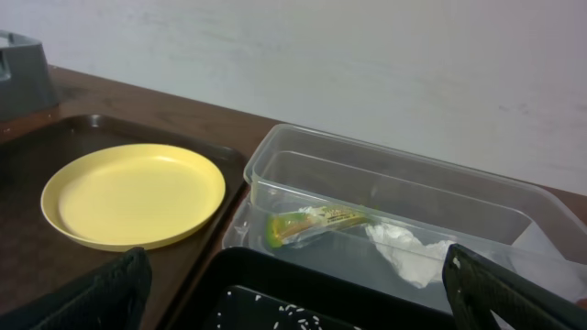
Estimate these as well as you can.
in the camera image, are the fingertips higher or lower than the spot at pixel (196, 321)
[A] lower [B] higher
[B] higher
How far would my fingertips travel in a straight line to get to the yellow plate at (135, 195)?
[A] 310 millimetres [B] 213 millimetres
[A] 310 millimetres
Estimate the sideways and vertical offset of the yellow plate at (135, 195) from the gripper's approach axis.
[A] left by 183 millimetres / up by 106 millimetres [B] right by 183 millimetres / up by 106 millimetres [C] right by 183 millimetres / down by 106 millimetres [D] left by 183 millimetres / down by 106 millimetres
[D] left by 183 millimetres / down by 106 millimetres
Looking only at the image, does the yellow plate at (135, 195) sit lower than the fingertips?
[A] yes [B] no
[B] no
